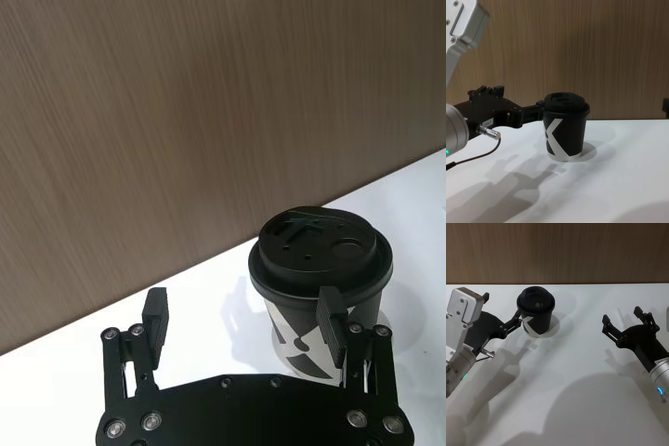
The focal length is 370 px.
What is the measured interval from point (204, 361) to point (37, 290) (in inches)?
7.04

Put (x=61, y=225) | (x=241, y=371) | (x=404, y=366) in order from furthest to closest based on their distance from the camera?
(x=61, y=225) > (x=241, y=371) > (x=404, y=366)

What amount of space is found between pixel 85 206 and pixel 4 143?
83mm

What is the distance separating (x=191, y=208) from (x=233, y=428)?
296 millimetres

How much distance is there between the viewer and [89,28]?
0.288 metres

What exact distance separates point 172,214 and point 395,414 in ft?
0.988

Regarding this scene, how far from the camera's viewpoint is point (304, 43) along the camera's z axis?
37.2 cm

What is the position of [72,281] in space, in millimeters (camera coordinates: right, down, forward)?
(-148, 58, 363)

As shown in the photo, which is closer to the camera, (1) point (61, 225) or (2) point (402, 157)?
(1) point (61, 225)

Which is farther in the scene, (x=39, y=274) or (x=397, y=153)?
(x=397, y=153)

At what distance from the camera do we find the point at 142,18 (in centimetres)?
30.0

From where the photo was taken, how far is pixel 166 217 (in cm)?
38.0

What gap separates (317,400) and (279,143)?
0.327m

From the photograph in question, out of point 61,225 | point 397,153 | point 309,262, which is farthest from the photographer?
point 397,153

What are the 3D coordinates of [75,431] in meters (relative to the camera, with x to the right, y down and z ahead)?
(-0.102, 0.144, 0.252)

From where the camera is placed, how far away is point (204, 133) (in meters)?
0.362

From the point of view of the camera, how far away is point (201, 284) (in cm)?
37.3

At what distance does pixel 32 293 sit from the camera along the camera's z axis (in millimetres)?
349

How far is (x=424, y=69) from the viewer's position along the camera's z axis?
0.458 meters

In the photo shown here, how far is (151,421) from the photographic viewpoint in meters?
0.110

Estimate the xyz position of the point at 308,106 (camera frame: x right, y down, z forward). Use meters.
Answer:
(0.095, -0.129, 0.403)

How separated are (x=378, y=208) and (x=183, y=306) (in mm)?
231

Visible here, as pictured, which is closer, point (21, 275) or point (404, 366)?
point (404, 366)
